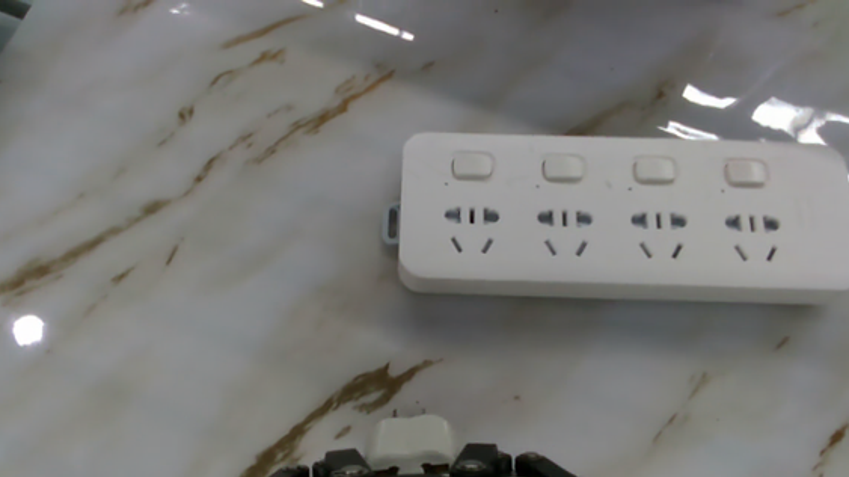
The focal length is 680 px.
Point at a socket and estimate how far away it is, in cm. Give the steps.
Pixel: (625, 215)
Edge pixels: (629, 297), (634, 137)
Apparent size = sqrt((634 - 629)^2 + (297 - 137)^2) = 160 px
Real size ≈ 7.7 cm
Distance from the camera = focal length * real size / apparent size = 680 * 7.7 / 160 = 32.7 cm
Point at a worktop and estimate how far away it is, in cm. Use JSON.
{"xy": [157, 302], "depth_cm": 32.2}
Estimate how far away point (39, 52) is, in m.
0.364
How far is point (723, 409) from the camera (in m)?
0.312
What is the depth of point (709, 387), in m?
0.315
